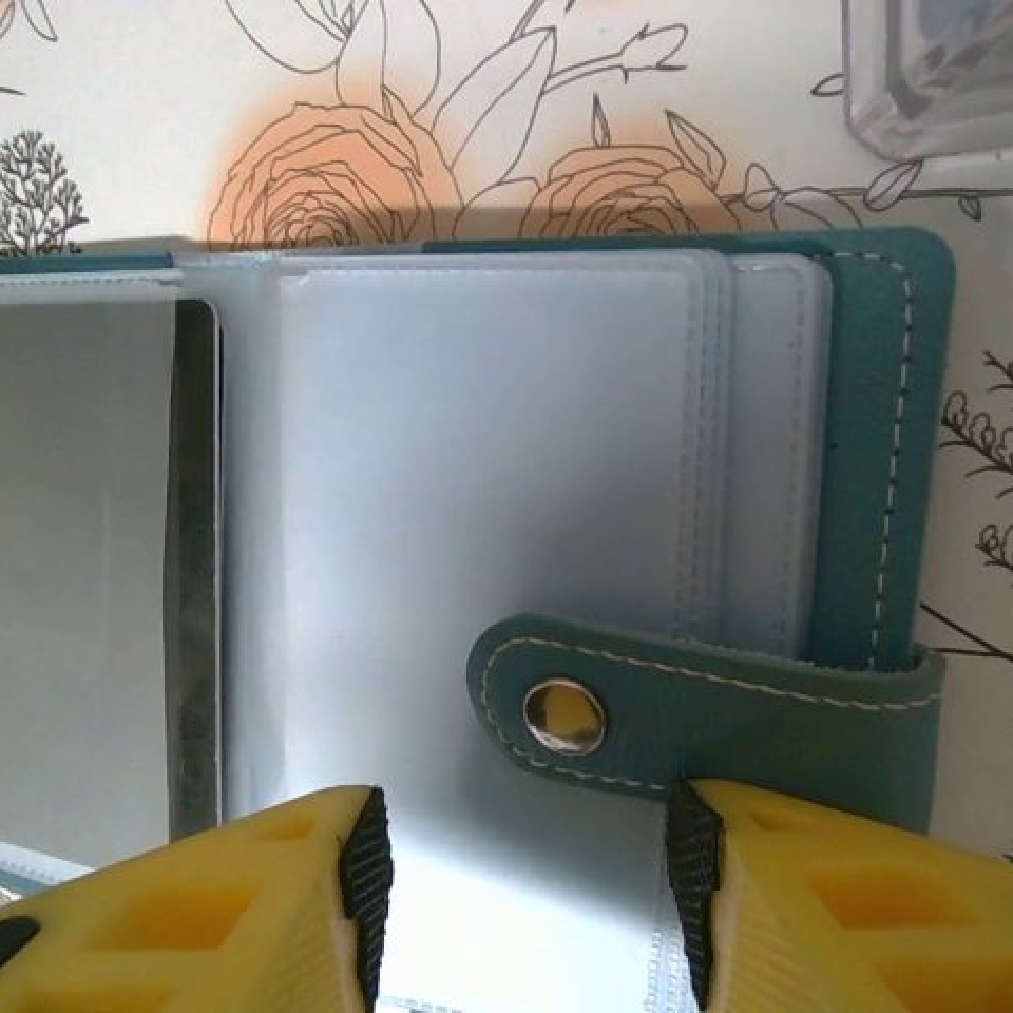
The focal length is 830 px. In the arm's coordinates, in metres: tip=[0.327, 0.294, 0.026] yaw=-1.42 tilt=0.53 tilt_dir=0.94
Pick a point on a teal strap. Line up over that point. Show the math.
Teal strap: at (843, 739)
Going straight down, the gripper lands at: (548, 803)
Error right in the picture ≈ 0.033 m
Error up in the picture ≈ 0.013 m
Picture right, in the arm's axes = (cos(yaw), sin(yaw)) = (cos(-1.42), sin(-1.42)) = (0.150, -0.989)
Picture up, in the arm's axes = (-sin(yaw), cos(yaw)) = (0.989, 0.150)
Move = error right × picture right + error up × picture up = 0.033 × (0.150, -0.989) + 0.013 × (0.989, 0.150) = (0.018, -0.031) m
Goal = tip + move = (0.327, 0.294) + (0.018, -0.031) = (0.345, 0.263) m
Length of the move = √(0.018² + (-0.031)²) = 0.036 m
Lined up already (within 0.02 m)? 0.036 ≥ 0.02, so no
